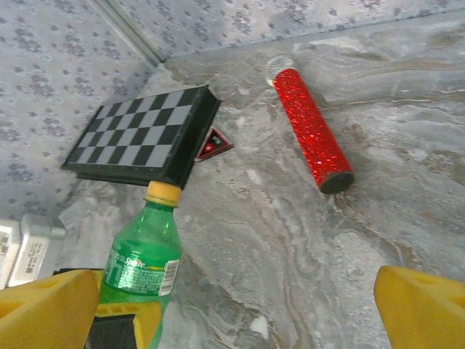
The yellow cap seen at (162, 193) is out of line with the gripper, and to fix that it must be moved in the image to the right.
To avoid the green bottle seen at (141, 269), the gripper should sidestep right.
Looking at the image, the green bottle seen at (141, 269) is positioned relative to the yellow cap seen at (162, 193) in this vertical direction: down.
